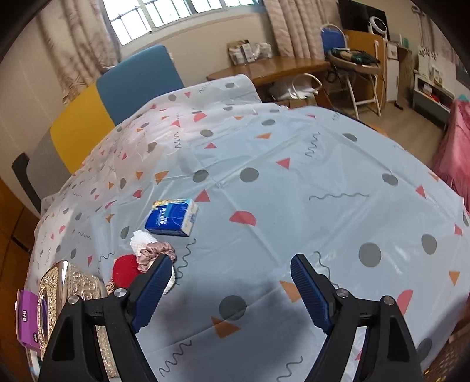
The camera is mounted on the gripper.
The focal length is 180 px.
Looking at the tissue pack, how wide is it? In inches, please. A rough figure will do. Return JSON.
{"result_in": 2}

Compute the depth of the tissue pack in camera coordinates. In inches, please. A rough figure will do. Return JSON.
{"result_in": 10}

So how far away from us is the bed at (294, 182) in this picture? In inches, please. A rough figure will do. Return JSON.
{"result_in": 10}

